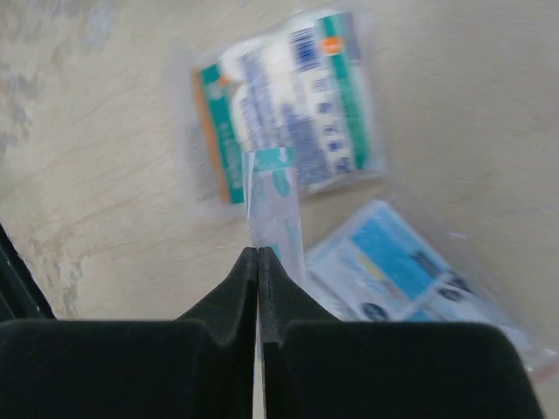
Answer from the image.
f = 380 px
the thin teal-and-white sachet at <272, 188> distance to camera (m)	0.148
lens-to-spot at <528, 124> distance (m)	0.186
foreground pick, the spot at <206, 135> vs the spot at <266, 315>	spot at <266, 315>
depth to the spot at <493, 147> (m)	0.190
